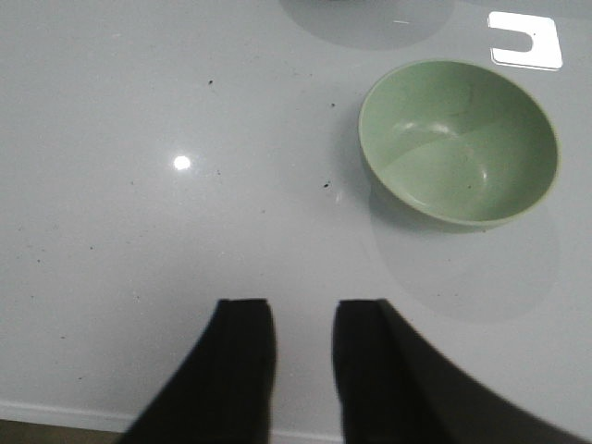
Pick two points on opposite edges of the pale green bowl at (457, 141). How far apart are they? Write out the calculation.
Physical size ≈ 13.5 cm
Edge pixels: (370, 91), (545, 193)
Size in the image = √((545 - 370)² + (193 - 91)²) = 203 px
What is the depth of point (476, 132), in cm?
36.7
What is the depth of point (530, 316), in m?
0.317
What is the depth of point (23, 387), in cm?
28.2
